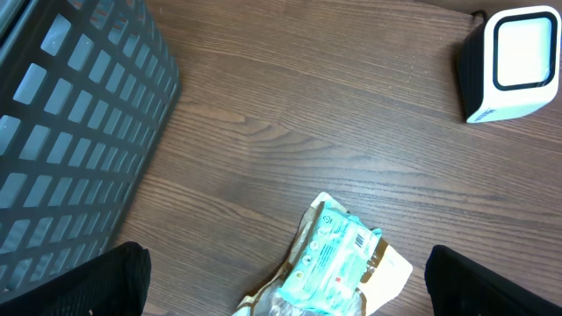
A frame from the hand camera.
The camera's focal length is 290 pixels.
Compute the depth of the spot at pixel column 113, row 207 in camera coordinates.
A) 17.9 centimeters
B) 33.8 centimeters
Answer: B
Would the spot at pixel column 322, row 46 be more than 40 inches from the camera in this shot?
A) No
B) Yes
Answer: A
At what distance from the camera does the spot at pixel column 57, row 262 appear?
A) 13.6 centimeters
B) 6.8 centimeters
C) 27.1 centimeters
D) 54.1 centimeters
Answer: C
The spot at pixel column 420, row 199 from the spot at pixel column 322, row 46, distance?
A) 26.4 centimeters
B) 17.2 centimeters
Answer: A
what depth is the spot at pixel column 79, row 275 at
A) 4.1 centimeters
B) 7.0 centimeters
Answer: B
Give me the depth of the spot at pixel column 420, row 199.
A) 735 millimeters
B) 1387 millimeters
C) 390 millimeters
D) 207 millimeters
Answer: C
